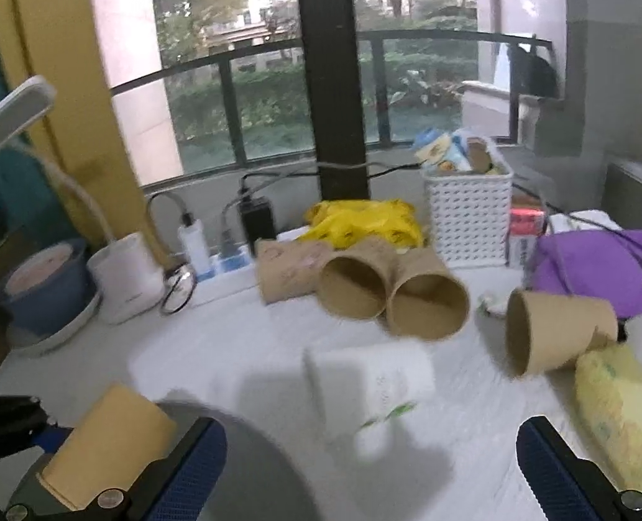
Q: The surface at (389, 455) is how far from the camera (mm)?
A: 240 mm
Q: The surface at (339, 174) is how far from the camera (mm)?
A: 540 mm
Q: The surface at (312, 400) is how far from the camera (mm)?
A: 301 mm
